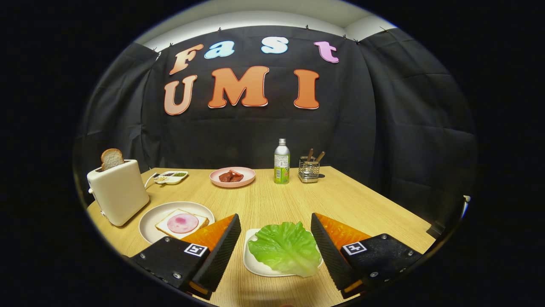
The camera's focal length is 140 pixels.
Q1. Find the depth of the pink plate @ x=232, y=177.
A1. approximately 58.2 centimetres

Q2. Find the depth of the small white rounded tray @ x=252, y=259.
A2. approximately 17.6 centimetres

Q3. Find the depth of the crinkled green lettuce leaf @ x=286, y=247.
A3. approximately 20.4 centimetres

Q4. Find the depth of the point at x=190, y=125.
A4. approximately 77.9 centimetres

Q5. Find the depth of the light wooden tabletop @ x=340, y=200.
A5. approximately 40.7 centimetres

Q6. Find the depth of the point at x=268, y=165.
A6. approximately 87.1 centimetres

